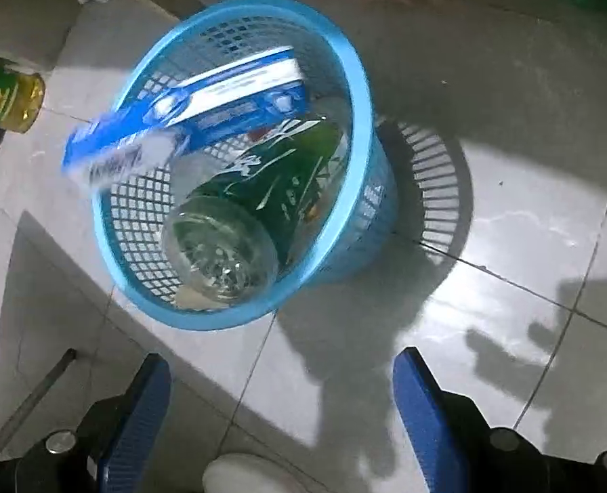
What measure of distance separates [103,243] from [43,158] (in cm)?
68.0

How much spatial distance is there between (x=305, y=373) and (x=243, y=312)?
238 mm

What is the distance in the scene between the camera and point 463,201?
0.387 metres

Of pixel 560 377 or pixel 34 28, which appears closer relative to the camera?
pixel 560 377

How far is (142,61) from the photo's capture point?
31.7 centimetres

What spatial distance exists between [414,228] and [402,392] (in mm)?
320

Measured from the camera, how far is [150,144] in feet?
0.925

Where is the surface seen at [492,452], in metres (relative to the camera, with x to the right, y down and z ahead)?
(0.039, 0.041, 0.070)

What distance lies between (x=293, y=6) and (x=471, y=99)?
230 mm

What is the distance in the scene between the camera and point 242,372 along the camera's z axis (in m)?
0.490

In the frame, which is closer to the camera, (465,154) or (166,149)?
(166,149)

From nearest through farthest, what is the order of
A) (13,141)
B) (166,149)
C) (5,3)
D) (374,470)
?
(166,149) → (374,470) → (5,3) → (13,141)

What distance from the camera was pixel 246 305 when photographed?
0.236 m

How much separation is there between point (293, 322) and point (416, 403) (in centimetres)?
37.3

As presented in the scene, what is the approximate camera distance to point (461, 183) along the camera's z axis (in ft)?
1.274

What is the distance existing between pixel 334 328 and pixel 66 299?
54.6 cm

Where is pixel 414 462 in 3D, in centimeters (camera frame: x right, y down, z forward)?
(11.9, 22.2, 38.0)

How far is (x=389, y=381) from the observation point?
405mm

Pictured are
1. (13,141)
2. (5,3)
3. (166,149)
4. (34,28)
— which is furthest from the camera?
(13,141)

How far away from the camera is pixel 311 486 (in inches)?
16.94

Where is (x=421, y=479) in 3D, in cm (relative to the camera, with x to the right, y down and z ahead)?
(12.6, 24.1, 37.4)

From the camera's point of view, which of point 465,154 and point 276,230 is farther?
point 465,154

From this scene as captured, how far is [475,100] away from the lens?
38.4cm
